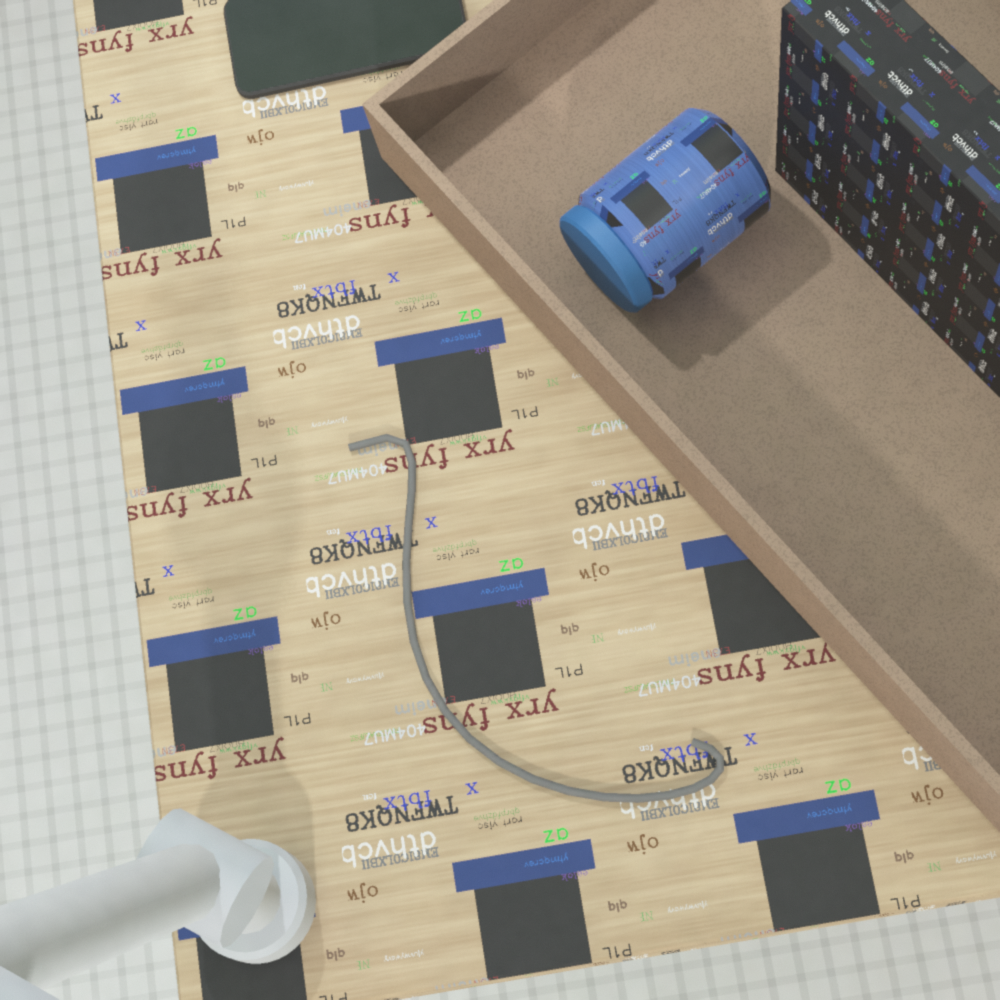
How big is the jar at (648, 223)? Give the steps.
True span ≈ 12.7 cm
Edge pixels: (588, 273), (746, 144)
Span in pixels = √((746 − 588)² + (273 − 144)²) = 204 px
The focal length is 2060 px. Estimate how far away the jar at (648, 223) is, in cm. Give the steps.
Distance from the camera = focal length × true span / span in pixels = 2060 × 12.7 / 204 = 128.2 cm
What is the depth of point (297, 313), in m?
1.333
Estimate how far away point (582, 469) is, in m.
1.281
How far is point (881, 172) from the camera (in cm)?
117.1
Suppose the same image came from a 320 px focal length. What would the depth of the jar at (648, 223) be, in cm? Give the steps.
Distance from the camera = focal length × true span / span in pixels = 320 × 12.7 / 204 = 19.9 cm
